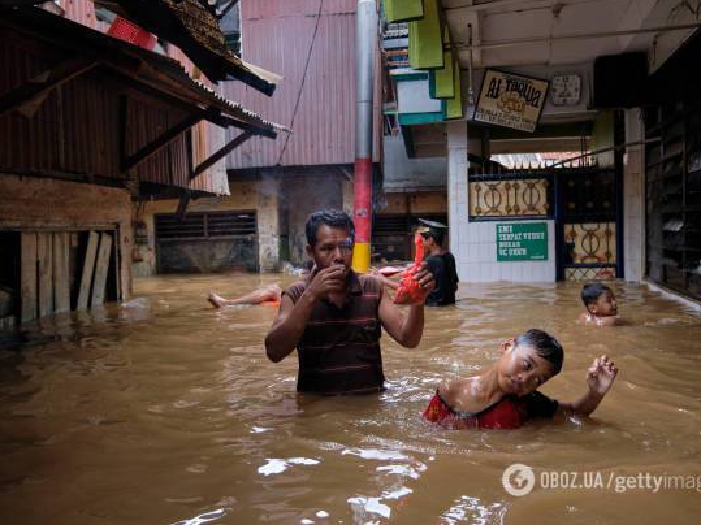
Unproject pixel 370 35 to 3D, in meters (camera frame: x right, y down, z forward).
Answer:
(0.47, -5.49, 14.94)

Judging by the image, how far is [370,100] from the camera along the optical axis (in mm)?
15054

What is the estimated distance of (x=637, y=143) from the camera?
10.4 metres

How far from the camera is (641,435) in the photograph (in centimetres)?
319

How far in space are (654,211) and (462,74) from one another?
4.62 metres

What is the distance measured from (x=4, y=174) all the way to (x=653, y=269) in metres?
10.2

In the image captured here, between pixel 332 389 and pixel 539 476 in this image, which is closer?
pixel 539 476

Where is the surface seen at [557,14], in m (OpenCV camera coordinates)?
(3.15, -3.78, 9.33)

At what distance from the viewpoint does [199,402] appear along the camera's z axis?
13.8 feet

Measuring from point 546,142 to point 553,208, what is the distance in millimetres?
6001

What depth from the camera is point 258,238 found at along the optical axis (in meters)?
18.5

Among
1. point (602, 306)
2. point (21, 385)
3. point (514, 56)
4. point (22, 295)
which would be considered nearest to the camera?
point (21, 385)

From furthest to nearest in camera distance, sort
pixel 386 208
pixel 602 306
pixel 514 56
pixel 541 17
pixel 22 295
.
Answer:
1. pixel 386 208
2. pixel 514 56
3. pixel 541 17
4. pixel 22 295
5. pixel 602 306

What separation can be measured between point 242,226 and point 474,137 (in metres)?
7.93

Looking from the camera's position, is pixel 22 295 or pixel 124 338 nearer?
pixel 124 338

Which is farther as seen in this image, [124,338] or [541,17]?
[541,17]

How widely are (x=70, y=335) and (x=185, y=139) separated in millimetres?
6653

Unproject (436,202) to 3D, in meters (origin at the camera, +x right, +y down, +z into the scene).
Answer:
(2.59, -1.82, 18.55)

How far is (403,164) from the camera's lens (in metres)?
17.8

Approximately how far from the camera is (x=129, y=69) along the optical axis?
7052 mm

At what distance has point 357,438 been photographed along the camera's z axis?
325cm

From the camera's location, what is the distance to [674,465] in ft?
8.90

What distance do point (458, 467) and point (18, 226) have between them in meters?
7.09
